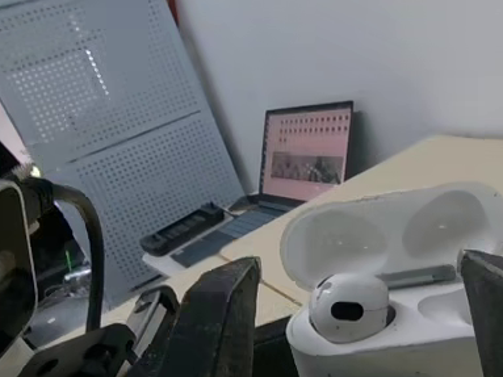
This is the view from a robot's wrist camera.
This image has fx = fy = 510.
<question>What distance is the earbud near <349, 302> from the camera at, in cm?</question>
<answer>10.8</answer>
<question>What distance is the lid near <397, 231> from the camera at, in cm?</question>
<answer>12.0</answer>
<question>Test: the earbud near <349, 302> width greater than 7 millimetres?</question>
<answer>Yes</answer>
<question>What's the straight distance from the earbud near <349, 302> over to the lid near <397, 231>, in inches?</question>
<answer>0.9</answer>
